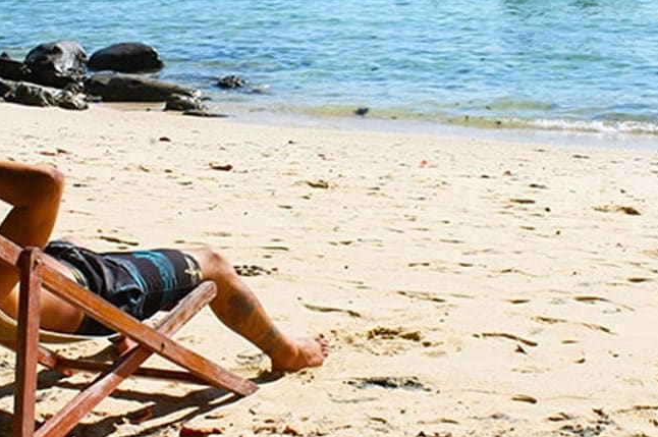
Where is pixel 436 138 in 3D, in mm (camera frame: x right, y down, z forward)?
(983, -742, 12053)

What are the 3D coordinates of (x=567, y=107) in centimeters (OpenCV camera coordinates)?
(256, -120, 1422)

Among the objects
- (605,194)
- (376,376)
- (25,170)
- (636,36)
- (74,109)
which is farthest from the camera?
(636,36)

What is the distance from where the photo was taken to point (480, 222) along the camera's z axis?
283 inches

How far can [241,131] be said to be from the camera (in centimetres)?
1192

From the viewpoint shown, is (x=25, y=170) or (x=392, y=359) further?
(x=392, y=359)

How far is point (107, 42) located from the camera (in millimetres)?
21098

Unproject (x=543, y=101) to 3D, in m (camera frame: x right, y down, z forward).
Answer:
(2.36, -1.30, 14.61)

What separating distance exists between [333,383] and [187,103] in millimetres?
10098

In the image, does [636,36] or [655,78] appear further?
[636,36]

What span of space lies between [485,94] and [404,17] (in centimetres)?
854

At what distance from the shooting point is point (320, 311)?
5.35 metres

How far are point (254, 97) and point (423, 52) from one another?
4287 mm

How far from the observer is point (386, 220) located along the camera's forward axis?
7.19m

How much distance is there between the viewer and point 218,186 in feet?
26.6

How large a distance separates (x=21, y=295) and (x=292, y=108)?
36.9 feet

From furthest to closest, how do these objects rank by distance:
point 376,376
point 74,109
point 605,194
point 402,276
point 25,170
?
point 74,109 > point 605,194 > point 402,276 > point 376,376 > point 25,170

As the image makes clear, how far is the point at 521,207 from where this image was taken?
304 inches

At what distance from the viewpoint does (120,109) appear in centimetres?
1433

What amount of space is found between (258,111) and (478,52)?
5.49m

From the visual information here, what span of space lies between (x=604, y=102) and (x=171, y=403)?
1084cm

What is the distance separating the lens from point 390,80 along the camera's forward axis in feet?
53.4

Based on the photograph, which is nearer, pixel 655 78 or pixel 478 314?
pixel 478 314
